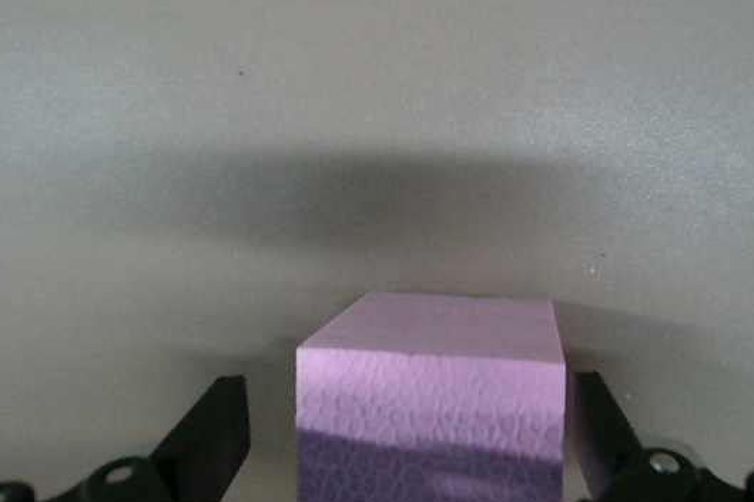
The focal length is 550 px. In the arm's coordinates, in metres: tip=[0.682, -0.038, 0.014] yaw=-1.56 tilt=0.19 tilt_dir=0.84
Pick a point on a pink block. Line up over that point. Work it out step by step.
Pink block: at (432, 398)
Where the gripper would land: (411, 381)
Offset right in the image ≈ 0.013 m
Offset up in the image ≈ 0.012 m, ignoring height (the point only appears below the landing spot because of the viewpoint)
Image right, in the arm's axes = (cos(yaw), sin(yaw)) = (cos(-1.56), sin(-1.56)) = (0.011, -1.000)
Image up, in the arm's axes = (-sin(yaw), cos(yaw)) = (1.000, 0.011)
Move = offset right · image right + offset up · image up = 0.013 · (0.011, -1.000) + 0.012 · (1.000, 0.011) = (0.012, -0.013) m
New position = tip + move = (0.682, -0.038) + (0.012, -0.013) = (0.694, -0.051) m
Distance to move = √(0.012² + (-0.013)²) = 0.018 m
Lined up before the move (within 0.02 m)? 0.018 < 0.02, so yes
